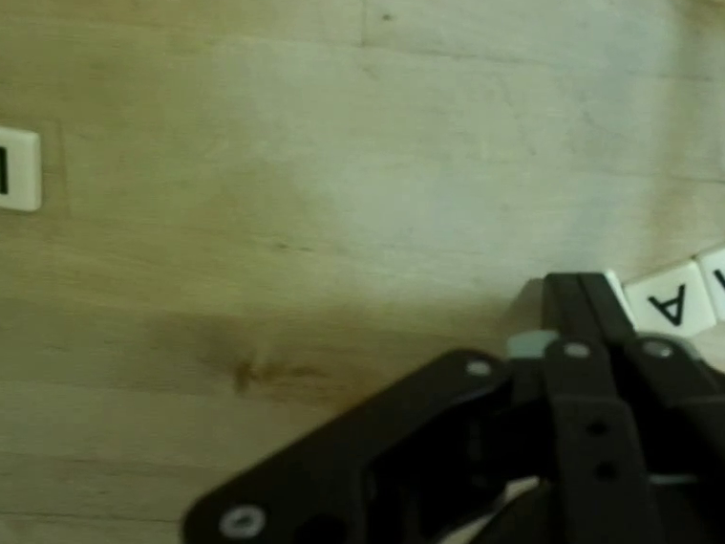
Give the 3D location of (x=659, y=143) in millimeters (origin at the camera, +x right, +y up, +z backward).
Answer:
(70, 30, -157)

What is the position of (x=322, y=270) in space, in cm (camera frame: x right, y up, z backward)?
(-1.0, 0.1, -17.8)

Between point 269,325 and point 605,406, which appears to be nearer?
point 605,406

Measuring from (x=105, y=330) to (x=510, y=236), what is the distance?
107 mm

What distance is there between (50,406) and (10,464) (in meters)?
0.023

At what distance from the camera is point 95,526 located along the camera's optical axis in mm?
215

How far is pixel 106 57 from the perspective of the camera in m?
0.165

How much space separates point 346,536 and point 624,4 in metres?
0.124

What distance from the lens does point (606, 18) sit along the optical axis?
149 millimetres

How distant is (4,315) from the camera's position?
19.2cm

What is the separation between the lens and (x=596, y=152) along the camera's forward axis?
159mm

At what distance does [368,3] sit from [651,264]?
92 millimetres

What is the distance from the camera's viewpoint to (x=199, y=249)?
0.180m

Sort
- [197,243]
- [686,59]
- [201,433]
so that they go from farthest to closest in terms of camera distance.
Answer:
[201,433] > [197,243] > [686,59]

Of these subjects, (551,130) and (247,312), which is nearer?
(551,130)

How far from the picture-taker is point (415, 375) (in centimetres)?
11.9

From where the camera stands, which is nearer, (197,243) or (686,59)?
(686,59)

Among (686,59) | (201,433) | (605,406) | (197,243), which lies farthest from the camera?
(201,433)

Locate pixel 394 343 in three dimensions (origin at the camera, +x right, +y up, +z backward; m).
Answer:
(0.009, -0.019, -0.184)

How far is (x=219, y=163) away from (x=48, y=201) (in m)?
0.043

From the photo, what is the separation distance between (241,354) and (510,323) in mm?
71

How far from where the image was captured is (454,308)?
0.585 feet

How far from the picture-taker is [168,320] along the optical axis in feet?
0.617
